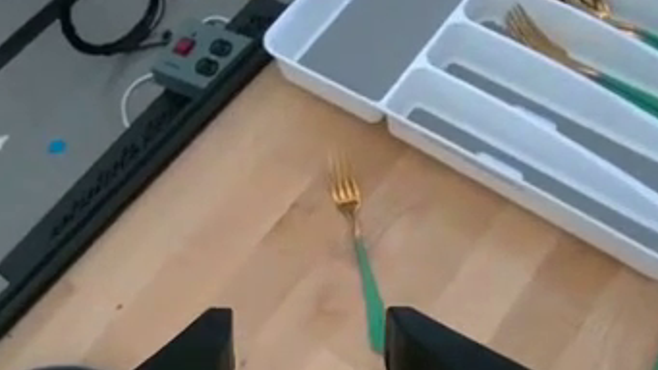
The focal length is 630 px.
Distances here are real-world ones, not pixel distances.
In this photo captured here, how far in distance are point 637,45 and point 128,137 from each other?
2.109 feet

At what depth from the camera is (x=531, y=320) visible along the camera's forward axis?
48.0 cm

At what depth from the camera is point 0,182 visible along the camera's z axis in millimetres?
1519

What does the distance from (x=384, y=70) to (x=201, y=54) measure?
1.343 feet

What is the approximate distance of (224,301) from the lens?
19.13 inches

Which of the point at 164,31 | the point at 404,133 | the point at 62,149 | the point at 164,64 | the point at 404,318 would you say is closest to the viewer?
the point at 404,318

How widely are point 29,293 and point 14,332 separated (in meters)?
0.033

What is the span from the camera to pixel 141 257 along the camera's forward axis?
504mm

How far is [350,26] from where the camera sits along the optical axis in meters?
0.616

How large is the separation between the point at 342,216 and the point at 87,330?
22.6cm

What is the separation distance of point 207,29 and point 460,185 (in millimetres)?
546

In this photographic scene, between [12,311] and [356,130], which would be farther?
[356,130]

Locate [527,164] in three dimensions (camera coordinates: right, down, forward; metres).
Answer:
(0.162, -0.015, 0.543)

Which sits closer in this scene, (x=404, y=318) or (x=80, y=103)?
(x=404, y=318)

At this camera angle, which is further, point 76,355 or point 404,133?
point 404,133

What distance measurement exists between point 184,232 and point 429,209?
0.204 m

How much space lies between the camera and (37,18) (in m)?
1.784

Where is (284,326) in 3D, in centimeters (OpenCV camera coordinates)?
(-3.5, 11.0, 47.7)

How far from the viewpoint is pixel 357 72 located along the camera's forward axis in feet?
1.932

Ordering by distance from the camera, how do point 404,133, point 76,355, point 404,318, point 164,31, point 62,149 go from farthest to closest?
point 164,31 → point 62,149 → point 404,133 → point 76,355 → point 404,318

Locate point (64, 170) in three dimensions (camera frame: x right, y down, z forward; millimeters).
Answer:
(-676, -38, 1535)

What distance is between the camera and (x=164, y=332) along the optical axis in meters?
0.473

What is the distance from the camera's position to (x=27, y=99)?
164.5 centimetres
